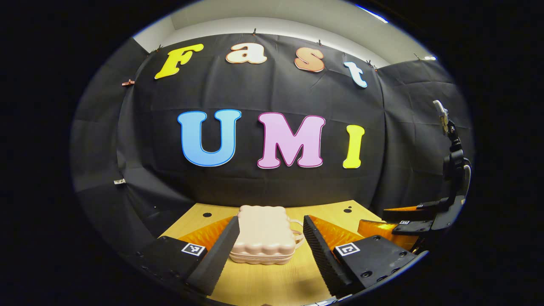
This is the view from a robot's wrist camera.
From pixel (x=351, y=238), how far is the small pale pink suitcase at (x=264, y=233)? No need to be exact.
Roughly 30 cm.
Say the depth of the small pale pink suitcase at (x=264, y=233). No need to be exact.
31 cm from the camera.
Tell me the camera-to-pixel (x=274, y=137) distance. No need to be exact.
61 cm.
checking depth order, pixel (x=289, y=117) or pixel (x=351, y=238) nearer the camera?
Pixel (x=351, y=238) is closer to the camera.
